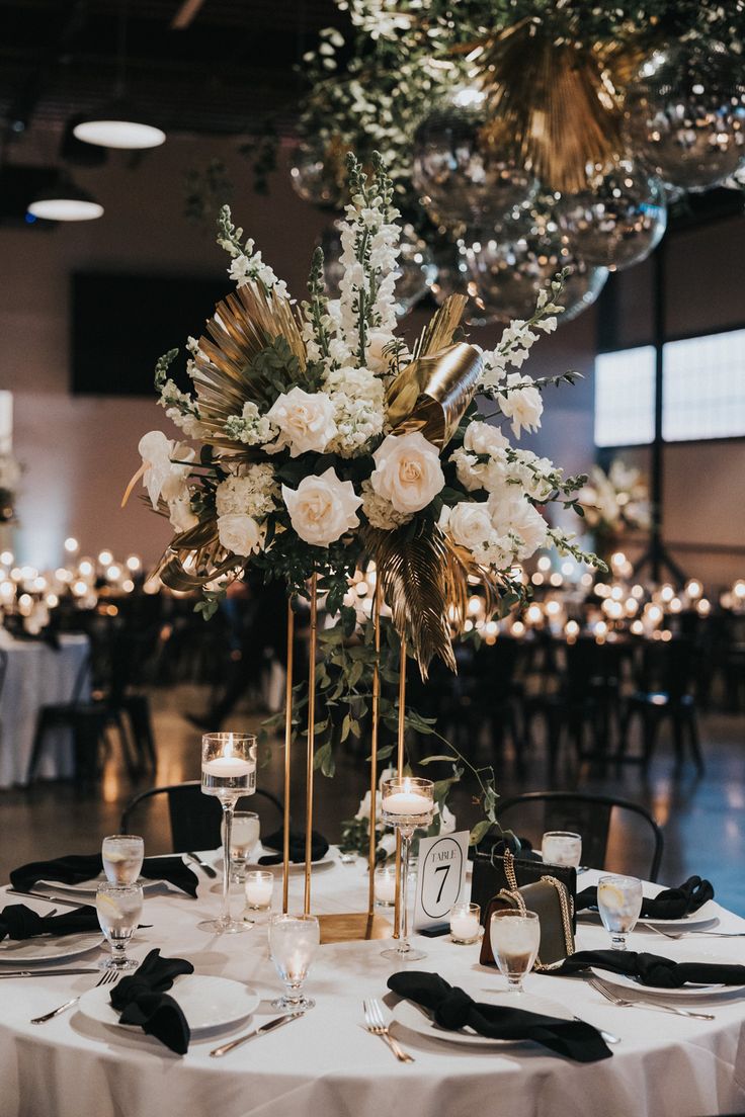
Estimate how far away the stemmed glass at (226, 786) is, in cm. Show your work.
Endpoints: (230, 732), (222, 934)
Real size ~ 36.8 cm
Size in pixels = sqrt((230 - 222)**2 + (934 - 732)**2) = 202 px
Focal length ~ 1330 px
Distance = focal length * real size / size in pixels = 1330 * 36.8 / 202 = 242.3 cm
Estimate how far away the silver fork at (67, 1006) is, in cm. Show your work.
Endpoints: (37, 1025), (117, 970)
Real size ~ 14.7 cm
Size in pixels = sqrt((117 - 37)**2 + (1025 - 970)**2) = 97 px
Distance = focal length * real size / size in pixels = 1330 * 14.7 / 97 = 201.6 cm
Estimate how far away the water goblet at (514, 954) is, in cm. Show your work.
Endpoints: (515, 908), (515, 990)
Real size ~ 12.2 cm
Size in pixels = 990 - 908 = 82 px
Distance = focal length * real size / size in pixels = 1330 * 12.2 / 82 = 197.9 cm
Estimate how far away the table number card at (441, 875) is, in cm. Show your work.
Endpoints: (444, 835), (439, 926)
Real size ~ 16.4 cm
Size in pixels = sqrt((444 - 439)**2 + (926 - 835)**2) = 91 px
Distance = focal length * real size / size in pixels = 1330 * 16.4 / 91 = 239.7 cm
